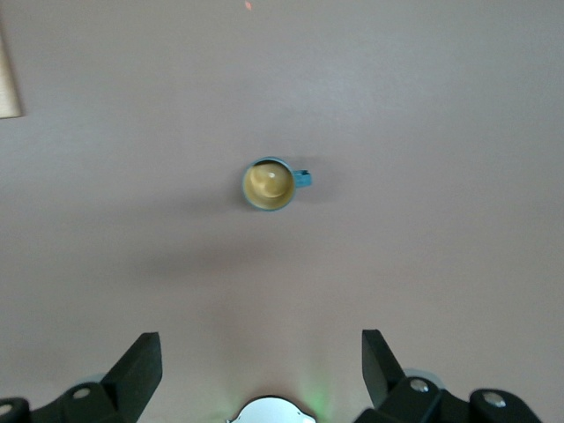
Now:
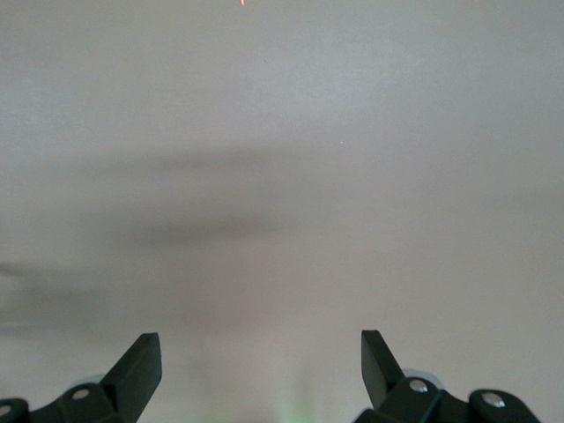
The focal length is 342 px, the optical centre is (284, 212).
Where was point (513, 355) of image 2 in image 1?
[510, 309]
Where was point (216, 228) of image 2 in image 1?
[234, 198]
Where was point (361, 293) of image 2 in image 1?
[365, 253]
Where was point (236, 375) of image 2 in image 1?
[256, 335]
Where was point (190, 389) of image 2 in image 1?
[216, 349]
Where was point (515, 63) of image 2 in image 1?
[482, 41]
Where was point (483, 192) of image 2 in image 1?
[466, 156]
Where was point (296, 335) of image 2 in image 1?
[308, 295]
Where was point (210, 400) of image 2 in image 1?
[233, 360]
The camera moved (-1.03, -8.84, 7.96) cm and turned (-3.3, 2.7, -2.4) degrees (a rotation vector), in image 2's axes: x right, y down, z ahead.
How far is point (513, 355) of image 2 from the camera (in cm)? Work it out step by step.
In image 1: (510, 309)
Lens distortion: small
Corrected for the turn = (510, 309) rotated by (3.3, -2.7, 2.4) degrees = (481, 294)
Shift in y = 294 - 355 = -61 px
Pixels from centre = 294 - 212 = 82 px
Depth = (focal length * move down - pixels from centre * move ahead) / shift = (342 * (-8.84) - 82 * 7.96) / (-61) = (-3023.28 - 652.72) / (-61) = -3676 / (-61) = 60.3 cm
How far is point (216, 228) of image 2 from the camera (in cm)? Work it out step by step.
In image 1: (234, 198)
Lens distortion: small
Corrected for the turn = (234, 198) rotated by (3.3, -2.7, 2.4) degrees = (218, 176)
Shift in y = 176 - 228 = -52 px
Pixels from centre = 176 - 212 = -36 px
Depth = (focal length * move down - pixels from centre * move ahead) / shift = (342 * (-8.84) - (-36) * 7.96) / (-52) = (-3023.28 - (-286.56)) / (-52) = -2736.72 / (-52) = 52.6 cm
